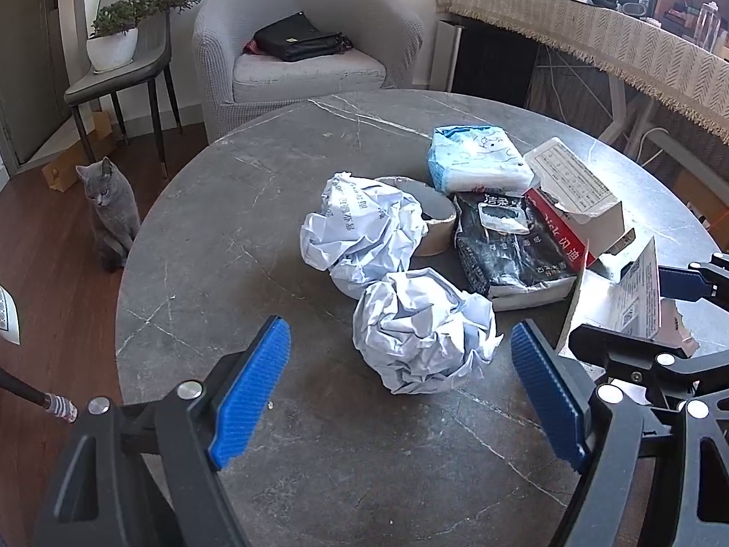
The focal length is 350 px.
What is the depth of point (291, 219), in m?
0.203
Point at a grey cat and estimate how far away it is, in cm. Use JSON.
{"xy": [108, 190], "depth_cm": 59.3}
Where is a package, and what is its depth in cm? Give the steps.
Position in the image: (467, 157)
Opposite edges: (428, 158), (525, 161)
Apparent size = √((525 - 428)² + (161 - 158)²) = 97 px
Actual size ≈ 6.1 cm
Distance = focal length × actual size / apparent size = 350 × 6.1 / 97 = 22.0 cm
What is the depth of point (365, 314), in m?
0.127
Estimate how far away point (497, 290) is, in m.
0.153
